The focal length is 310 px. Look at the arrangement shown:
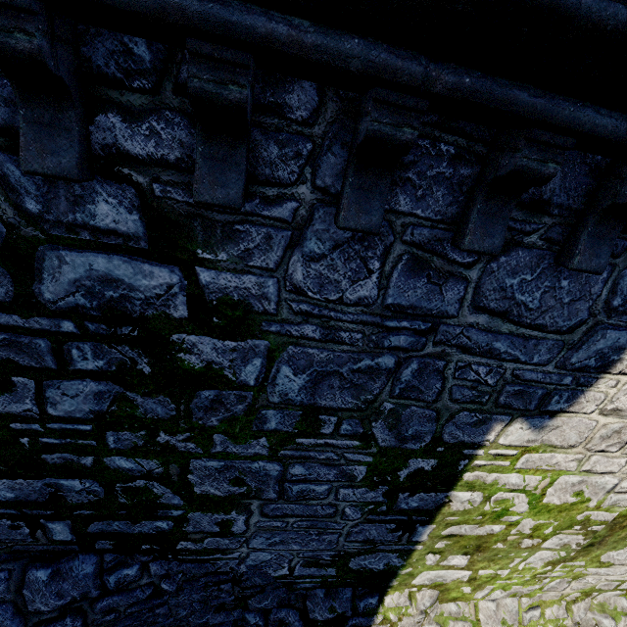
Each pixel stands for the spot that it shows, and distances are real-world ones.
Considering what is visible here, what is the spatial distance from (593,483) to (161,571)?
6408 millimetres

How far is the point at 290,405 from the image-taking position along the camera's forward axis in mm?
3303

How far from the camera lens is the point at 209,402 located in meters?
3.18

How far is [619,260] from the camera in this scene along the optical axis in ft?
9.27

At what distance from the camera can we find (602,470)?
175 inches

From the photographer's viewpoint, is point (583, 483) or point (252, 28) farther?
point (583, 483)

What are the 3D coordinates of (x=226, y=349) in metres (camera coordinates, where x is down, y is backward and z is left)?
(0.33, -2.89, 0.80)

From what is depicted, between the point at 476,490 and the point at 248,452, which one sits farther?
the point at 476,490

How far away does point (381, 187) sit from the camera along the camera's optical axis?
221cm

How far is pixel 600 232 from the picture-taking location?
99.8 inches

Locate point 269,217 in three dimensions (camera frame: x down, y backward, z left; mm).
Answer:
(-727, -2363, 329)

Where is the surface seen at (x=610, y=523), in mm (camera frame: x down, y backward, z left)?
(3522, -5254, -4983)

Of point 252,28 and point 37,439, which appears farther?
point 37,439

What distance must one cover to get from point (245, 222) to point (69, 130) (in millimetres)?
1149

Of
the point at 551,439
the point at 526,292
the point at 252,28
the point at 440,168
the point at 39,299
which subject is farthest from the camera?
the point at 551,439

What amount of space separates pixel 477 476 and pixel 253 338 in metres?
3.67

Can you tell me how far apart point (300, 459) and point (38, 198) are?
11.3 feet

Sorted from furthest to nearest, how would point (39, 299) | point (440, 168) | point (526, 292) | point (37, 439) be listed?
point (37, 439) → point (526, 292) → point (39, 299) → point (440, 168)

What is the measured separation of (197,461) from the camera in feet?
11.8

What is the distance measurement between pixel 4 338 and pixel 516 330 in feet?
15.2

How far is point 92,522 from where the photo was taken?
3953 mm

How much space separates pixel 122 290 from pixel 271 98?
1.82 m

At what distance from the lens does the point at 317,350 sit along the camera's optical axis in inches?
118
